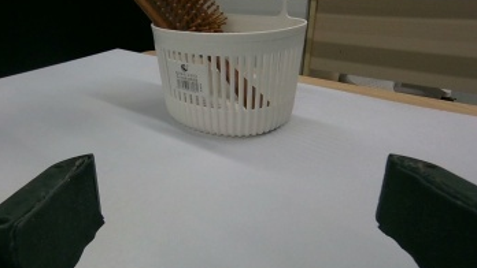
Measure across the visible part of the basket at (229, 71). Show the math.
Real size ~ 14.5 cm
Edges: (164, 93), (302, 47)
Size in pixels = sqrt((302 - 164)**2 + (93 - 47)**2) = 145 px
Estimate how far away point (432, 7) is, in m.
1.079
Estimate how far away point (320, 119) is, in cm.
32.9
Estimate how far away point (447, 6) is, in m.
1.053
